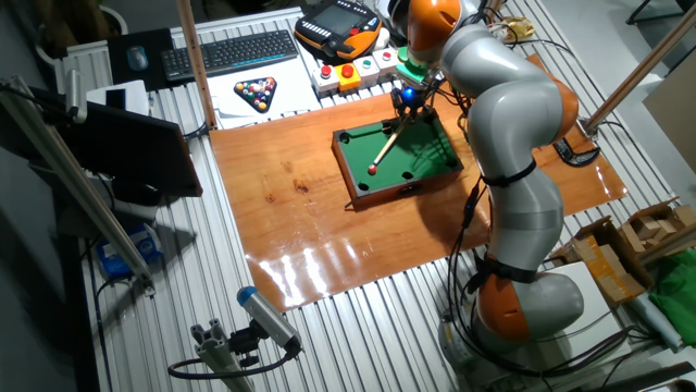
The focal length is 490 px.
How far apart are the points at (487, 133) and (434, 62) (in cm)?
43.3
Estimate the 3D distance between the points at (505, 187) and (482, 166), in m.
0.060
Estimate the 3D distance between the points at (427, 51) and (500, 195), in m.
0.464
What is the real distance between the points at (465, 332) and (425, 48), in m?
0.699
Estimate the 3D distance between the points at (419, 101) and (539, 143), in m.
0.535
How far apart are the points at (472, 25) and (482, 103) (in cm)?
25.0
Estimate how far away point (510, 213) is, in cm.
95.2
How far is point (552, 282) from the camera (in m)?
0.992
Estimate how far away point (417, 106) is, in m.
1.432
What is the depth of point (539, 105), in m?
0.898
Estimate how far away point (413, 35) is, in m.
1.218
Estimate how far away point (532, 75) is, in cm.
96.9
